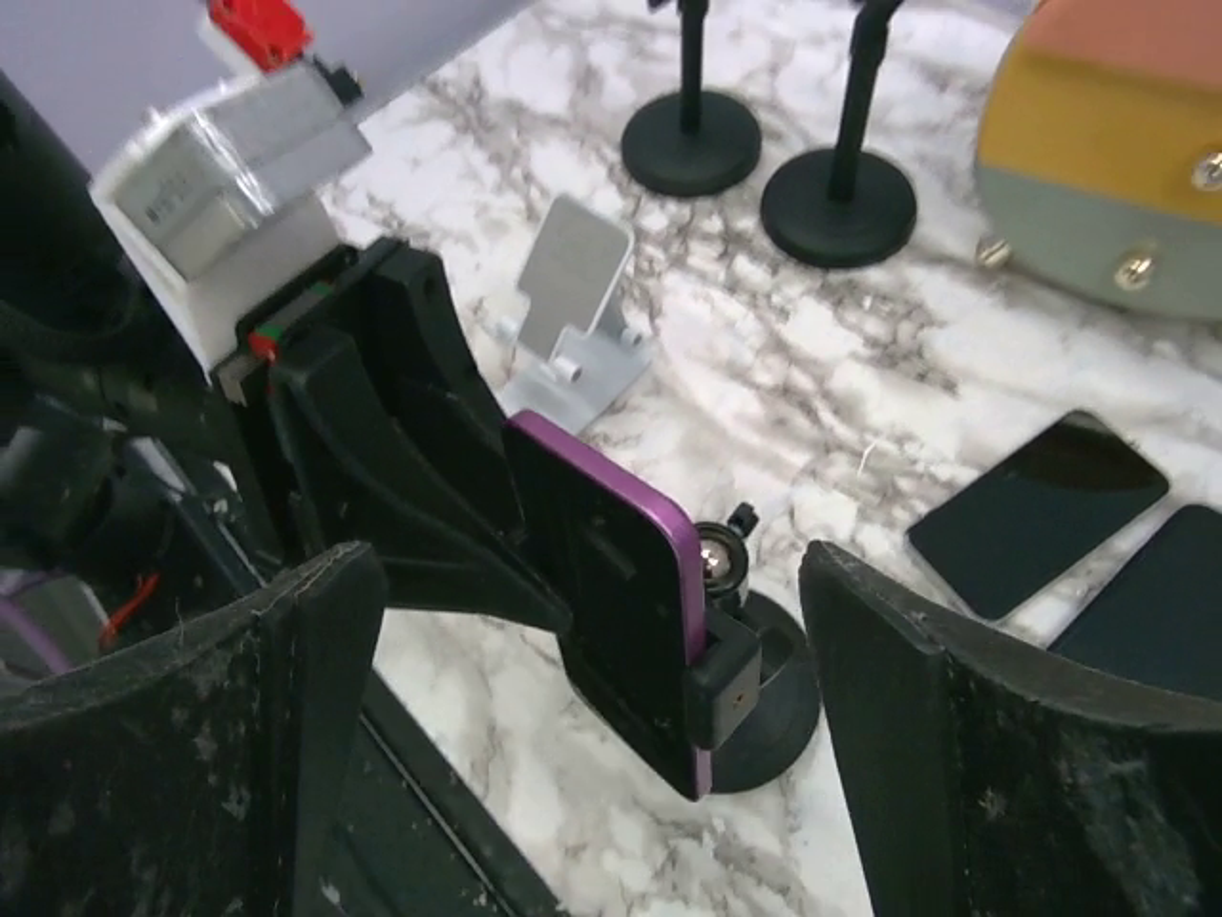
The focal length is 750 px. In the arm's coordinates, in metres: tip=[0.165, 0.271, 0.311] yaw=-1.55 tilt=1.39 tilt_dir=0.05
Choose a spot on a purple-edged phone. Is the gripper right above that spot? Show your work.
Purple-edged phone: pixel (613, 543)
Going straight down, the gripper lands at: (638, 681)
Gap right in the image ≈ -0.001 m
Gap up in the image ≈ 0.023 m
Image right, in the arm's axes = (cos(yaw), sin(yaw)) = (cos(-1.55), sin(-1.55)) = (0.021, -1.000)
Image up, in the arm's axes = (-sin(yaw), cos(yaw)) = (1.000, 0.021)
Move = gap right * image right + gap up * image up = -0.001 * (0.021, -1.000) + 0.023 * (1.000, 0.021) = (0.023, 0.001) m
Goal = tip + move = (0.165, 0.271) + (0.023, 0.001) = (0.188, 0.272) m
Length of the move = sqrt(0.023^2 + 0.001^2) = 0.023 m
Lined up (within 0.02 m)? 0.023 >= 0.02, so no
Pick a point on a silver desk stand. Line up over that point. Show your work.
Silver desk stand: pixel (566, 295)
Going straight down, the gripper lands at: (638, 681)
Gap right in the image ≈ -0.046 m
Gap up in the image ≈ 0.244 m
Image right, in the arm's axes = (cos(yaw), sin(yaw)) = (cos(-1.55), sin(-1.55)) = (0.021, -1.000)
Image up, in the arm's axes = (-sin(yaw), cos(yaw)) = (1.000, 0.021)
Move = gap right * image right + gap up * image up = -0.046 * (0.021, -1.000) + 0.244 * (1.000, 0.021) = (0.243, 0.051) m
Goal = tip + move = (0.165, 0.271) + (0.243, 0.051) = (0.408, 0.322) m
Length of the move = sqrt(0.243^2 + 0.051^2) = 0.248 m
Lined up before moving (within 0.02 m)? 0.248 >= 0.02, so no
